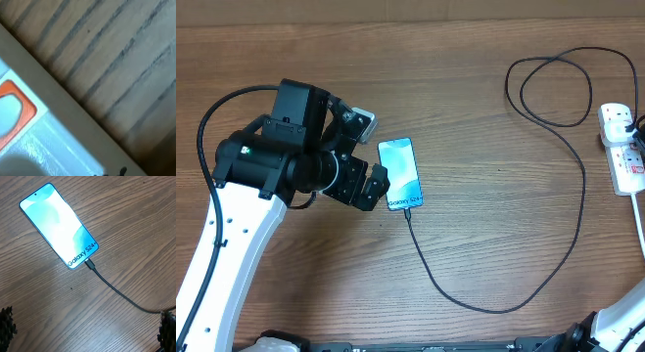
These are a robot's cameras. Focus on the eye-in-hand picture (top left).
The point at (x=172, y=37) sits 106 mm from the camera.
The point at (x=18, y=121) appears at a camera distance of 110 mm.
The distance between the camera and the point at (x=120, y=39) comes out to 114 mm.
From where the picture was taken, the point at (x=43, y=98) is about 112 mm away.
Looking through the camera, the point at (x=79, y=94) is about 125 mm away.
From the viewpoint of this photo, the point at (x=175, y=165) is 113 mm away.
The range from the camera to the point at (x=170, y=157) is 113 mm.
